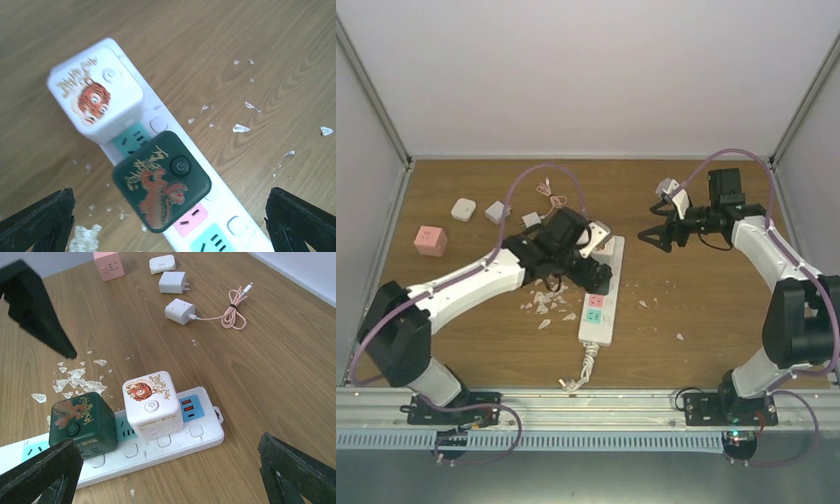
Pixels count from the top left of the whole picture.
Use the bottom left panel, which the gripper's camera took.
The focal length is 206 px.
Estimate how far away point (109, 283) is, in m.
0.53
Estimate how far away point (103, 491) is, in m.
0.26
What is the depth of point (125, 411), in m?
0.28
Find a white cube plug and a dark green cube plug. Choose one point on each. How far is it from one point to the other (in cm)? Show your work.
White cube plug: pixel (153, 404), depth ≈ 21.2 cm
Dark green cube plug: pixel (83, 421), depth ≈ 21.4 cm
Difference in the image plane ≈ 7.6 cm
Depth difference = 21.4 − 21.2 = 0.2 cm
Distance = √(difference in the image plane² + depth difference²) = √(7.6² + 0.2²) = 7.6 cm
